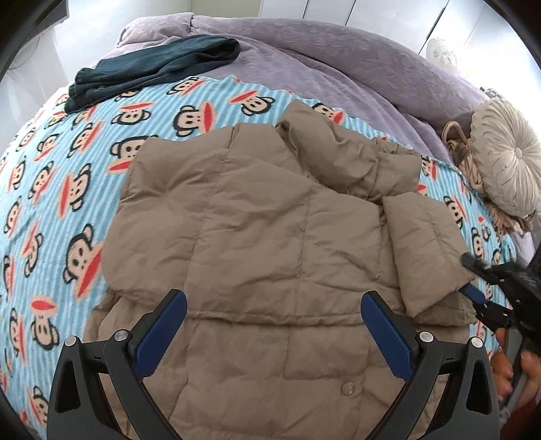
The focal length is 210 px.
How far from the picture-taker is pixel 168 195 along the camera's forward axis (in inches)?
7.20

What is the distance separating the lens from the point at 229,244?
0.179 m

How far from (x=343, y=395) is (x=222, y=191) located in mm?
234

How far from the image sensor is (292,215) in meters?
0.200

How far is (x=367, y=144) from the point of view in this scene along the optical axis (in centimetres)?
26.7

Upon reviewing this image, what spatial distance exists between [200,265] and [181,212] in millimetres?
53

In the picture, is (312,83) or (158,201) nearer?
(158,201)

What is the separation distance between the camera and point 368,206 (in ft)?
0.782

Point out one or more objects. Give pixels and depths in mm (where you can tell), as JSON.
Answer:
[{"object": "purple quilt", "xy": [338, 58], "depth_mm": 432}, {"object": "monkey blanket", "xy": [68, 190]}, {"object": "jacket", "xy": [257, 244], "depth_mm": 182}]

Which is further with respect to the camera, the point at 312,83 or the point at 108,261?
the point at 312,83

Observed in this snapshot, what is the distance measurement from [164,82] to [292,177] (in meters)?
0.376

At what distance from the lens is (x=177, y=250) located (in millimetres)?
169

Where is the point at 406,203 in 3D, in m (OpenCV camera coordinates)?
(0.174, -0.037, 0.229)

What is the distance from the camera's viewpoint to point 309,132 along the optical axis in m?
0.243

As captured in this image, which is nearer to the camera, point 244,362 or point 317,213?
point 244,362

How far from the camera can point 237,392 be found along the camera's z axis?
0.139 m

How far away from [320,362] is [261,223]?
0.142 metres

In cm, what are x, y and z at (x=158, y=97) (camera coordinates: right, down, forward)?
(-21.4, -25.2, 29.2)
